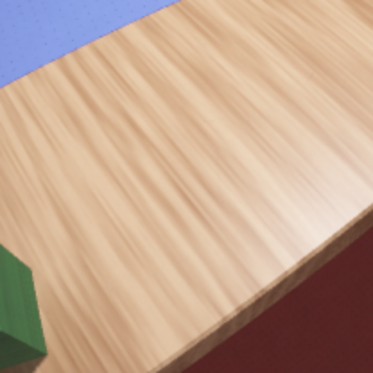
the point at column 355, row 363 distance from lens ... 112.4 cm.
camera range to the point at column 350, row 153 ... 29.7 cm.
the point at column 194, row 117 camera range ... 32.8 cm.
